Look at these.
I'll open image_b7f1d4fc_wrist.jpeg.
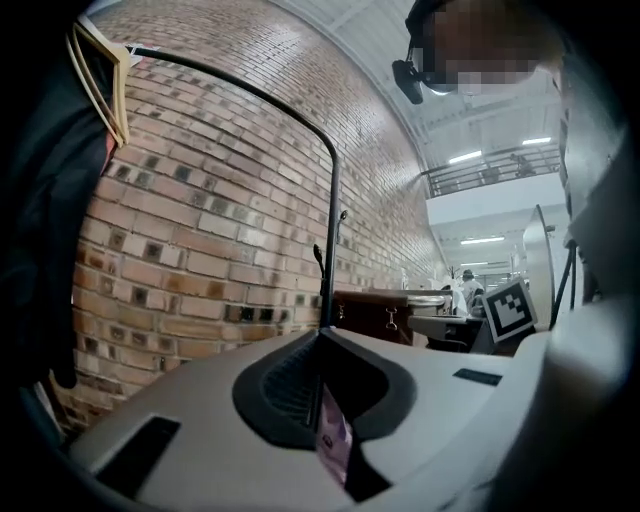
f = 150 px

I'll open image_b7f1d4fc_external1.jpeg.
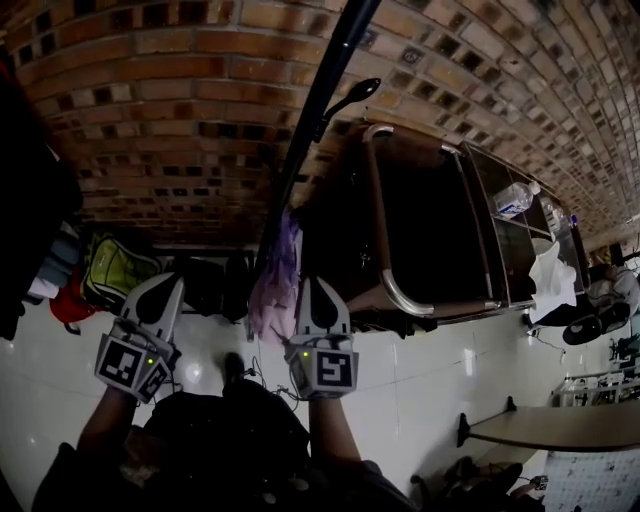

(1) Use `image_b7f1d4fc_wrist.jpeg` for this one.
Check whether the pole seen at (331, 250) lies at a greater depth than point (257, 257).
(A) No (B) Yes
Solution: A
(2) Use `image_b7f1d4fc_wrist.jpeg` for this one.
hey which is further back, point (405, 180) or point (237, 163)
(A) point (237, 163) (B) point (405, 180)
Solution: B
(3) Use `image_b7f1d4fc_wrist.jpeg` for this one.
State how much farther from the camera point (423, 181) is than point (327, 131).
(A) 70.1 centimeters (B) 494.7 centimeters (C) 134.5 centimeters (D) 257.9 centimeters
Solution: D
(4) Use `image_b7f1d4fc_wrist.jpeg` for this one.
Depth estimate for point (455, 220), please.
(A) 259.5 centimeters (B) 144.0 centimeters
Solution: A
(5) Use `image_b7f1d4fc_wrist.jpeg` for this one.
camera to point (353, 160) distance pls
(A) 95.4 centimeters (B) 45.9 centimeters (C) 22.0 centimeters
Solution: A
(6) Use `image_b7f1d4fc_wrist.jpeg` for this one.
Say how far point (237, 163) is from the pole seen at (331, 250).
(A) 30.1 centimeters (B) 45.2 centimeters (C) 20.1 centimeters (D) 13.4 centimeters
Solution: B
